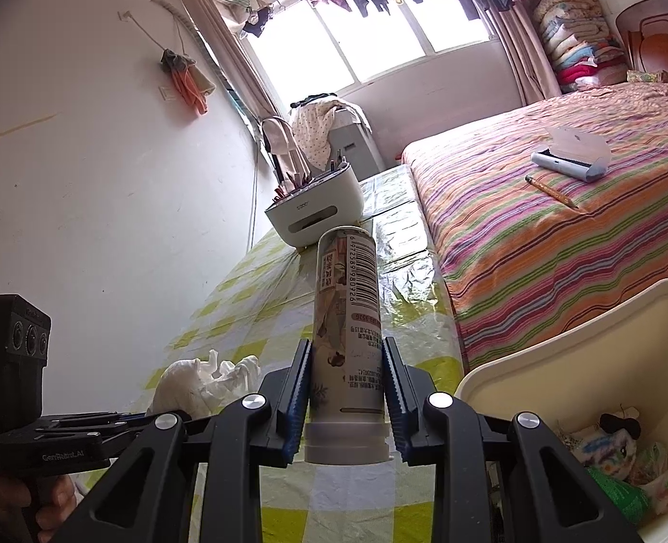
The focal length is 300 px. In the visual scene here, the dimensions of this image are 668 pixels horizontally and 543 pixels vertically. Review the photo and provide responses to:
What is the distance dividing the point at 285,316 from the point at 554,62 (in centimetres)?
297.2

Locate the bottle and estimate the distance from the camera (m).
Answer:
[346, 320], 0.112 m

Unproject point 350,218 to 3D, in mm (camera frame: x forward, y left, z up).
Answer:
(591, -33, 107)

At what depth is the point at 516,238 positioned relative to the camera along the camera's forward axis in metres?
0.29

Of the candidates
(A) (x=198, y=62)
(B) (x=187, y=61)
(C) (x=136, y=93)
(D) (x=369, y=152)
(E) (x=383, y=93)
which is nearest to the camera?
(C) (x=136, y=93)

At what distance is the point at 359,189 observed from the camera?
23.70 inches

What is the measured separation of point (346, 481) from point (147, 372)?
75.2 centimetres

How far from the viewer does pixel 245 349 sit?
38.1cm

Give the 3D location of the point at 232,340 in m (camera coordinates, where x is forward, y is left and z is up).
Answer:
(0.427, 0.157, -0.105)

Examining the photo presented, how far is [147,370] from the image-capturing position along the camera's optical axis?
671 mm

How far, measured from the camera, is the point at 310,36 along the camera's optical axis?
7.061ft

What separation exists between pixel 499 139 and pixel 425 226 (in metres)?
0.51

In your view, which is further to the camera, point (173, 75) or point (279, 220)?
point (173, 75)

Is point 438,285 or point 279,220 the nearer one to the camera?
point 438,285

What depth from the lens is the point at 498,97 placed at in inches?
82.43

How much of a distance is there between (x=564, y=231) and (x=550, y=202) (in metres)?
0.06

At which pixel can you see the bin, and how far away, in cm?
(585,329), 14.1 cm

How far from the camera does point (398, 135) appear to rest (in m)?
2.47

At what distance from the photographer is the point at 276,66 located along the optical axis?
2310 mm
